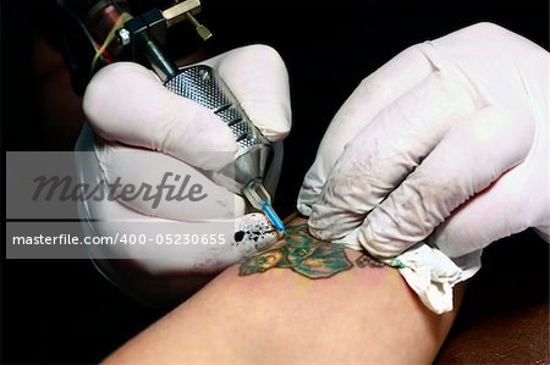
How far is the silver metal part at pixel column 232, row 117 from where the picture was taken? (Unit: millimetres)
453 millimetres.

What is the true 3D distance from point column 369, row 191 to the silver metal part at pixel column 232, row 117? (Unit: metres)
0.069 metres.

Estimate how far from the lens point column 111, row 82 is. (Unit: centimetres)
46.2 centimetres.

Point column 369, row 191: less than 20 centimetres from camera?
No.

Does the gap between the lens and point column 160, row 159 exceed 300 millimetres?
Yes.

